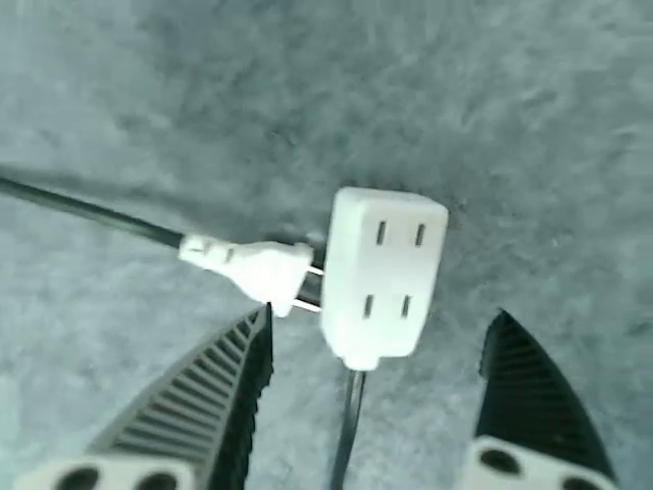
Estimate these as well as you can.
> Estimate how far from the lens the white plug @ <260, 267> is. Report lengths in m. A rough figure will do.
0.13
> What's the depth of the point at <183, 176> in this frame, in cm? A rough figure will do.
12
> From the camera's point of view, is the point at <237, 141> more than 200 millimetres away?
nope
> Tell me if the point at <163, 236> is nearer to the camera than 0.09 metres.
nope
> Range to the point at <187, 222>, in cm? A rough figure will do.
12
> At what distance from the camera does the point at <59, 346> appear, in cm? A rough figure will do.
14
